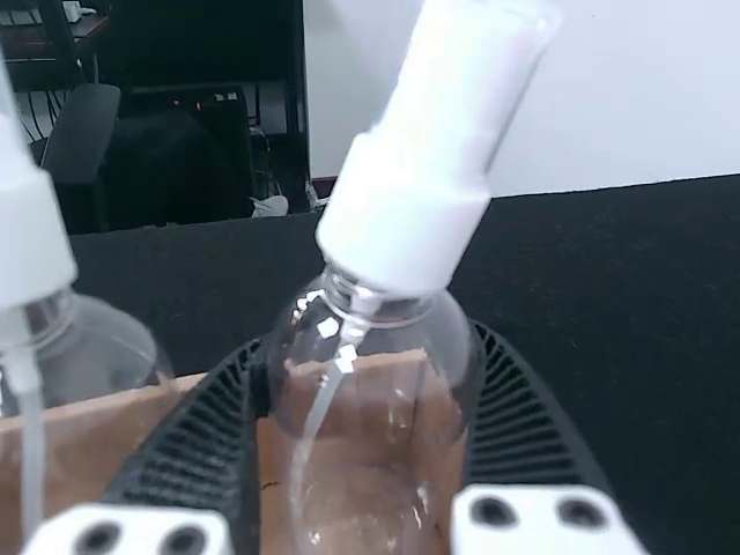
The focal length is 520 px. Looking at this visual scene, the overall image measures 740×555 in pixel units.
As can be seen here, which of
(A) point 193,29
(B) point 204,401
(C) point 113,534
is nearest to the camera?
(C) point 113,534

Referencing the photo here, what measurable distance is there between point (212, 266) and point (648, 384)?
20.0 centimetres

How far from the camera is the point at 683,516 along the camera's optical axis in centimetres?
16.6

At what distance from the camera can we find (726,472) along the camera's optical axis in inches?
7.02

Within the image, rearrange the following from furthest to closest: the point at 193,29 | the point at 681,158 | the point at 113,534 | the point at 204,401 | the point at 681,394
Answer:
1. the point at 193,29
2. the point at 681,158
3. the point at 681,394
4. the point at 204,401
5. the point at 113,534

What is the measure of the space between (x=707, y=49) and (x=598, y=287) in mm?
541

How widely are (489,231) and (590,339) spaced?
87mm

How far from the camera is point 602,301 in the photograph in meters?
0.247

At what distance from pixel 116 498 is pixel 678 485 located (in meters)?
0.174

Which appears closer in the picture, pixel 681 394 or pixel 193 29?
pixel 681 394

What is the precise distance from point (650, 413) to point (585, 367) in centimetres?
2.8

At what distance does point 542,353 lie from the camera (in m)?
0.220

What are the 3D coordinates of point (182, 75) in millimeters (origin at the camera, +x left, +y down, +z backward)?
(464, -503, -1352)

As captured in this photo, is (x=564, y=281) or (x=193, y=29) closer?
(x=564, y=281)

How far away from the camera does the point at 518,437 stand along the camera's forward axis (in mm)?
92

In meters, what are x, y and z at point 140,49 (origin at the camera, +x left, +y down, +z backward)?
(0.536, -0.537, -1.272)

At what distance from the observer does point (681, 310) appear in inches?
9.55

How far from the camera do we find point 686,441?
0.188 metres

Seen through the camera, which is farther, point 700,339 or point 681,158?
point 681,158

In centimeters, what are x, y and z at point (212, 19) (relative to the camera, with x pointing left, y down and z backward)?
(37.8, -63.3, -132.1)

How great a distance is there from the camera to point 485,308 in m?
0.241

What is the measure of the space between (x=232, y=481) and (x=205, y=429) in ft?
0.043

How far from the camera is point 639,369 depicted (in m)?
0.214
